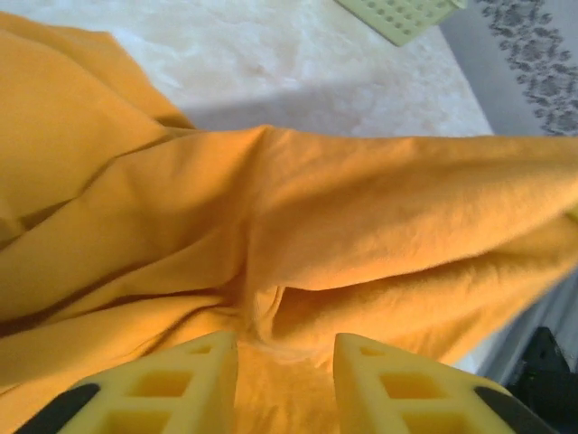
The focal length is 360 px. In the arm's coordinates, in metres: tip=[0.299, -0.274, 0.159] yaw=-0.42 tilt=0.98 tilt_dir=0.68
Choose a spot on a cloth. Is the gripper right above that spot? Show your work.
Cloth: at (155, 232)
Spot straight below the gripper: (149, 354)
Gap right in the picture ≈ -0.014 m
Gap up in the picture ≈ 0.059 m
Picture right, in the arm's axes = (cos(yaw), sin(yaw)) = (cos(-0.42), sin(-0.42)) = (0.913, -0.408)
Picture up, in the arm's axes = (-sin(yaw), cos(yaw)) = (0.408, 0.913)
Move = gap right × picture right + gap up × picture up = -0.014 × (0.913, -0.408) + 0.059 × (0.408, 0.913) = (0.011, 0.060) m
Goal = tip + move = (0.299, -0.274) + (0.011, 0.060) = (0.310, -0.214) m
Length of the move = √(0.011² + 0.060²) = 0.061 m
Lined up (within 0.02 m)? 0.061 ≥ 0.02, so no
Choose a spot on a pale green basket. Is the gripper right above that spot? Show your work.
Pale green basket: at (400, 20)
Spot straight below the gripper: (149, 354)
Gap right in the picture ≈ 0.223 m
Gap up in the picture ≈ 0.370 m
Picture right, in the arm's axes = (cos(yaw), sin(yaw)) = (cos(-0.42), sin(-0.42)) = (0.913, -0.408)
Picture up, in the arm's axes = (-sin(yaw), cos(yaw)) = (0.408, 0.913)
Move = gap right × picture right + gap up × picture up = 0.223 × (0.913, -0.408) + 0.370 × (0.408, 0.913) = (0.355, 0.247) m
Goal = tip + move = (0.299, -0.274) + (0.355, 0.247) = (0.654, -0.027) m
Length of the move = √(0.355² + 0.247²) = 0.432 m
Lined up (within 0.02 m)? 0.432 ≥ 0.02, so no
